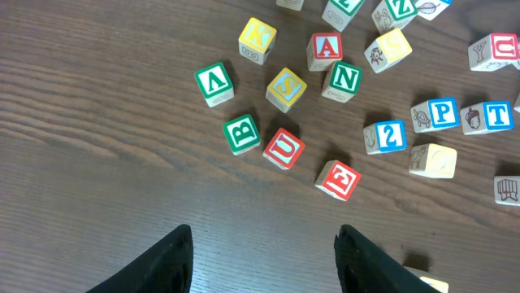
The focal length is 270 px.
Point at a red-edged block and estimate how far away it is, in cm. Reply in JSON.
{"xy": [286, 146], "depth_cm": 25.6}
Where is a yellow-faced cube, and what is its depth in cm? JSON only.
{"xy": [288, 86], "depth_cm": 26.3}
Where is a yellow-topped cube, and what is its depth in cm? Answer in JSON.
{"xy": [392, 41], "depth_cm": 27.4}
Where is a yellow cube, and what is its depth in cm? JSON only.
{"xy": [434, 157], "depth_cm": 26.2}
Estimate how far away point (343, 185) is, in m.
0.254
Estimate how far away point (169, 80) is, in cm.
28.8
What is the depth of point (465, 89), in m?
0.306
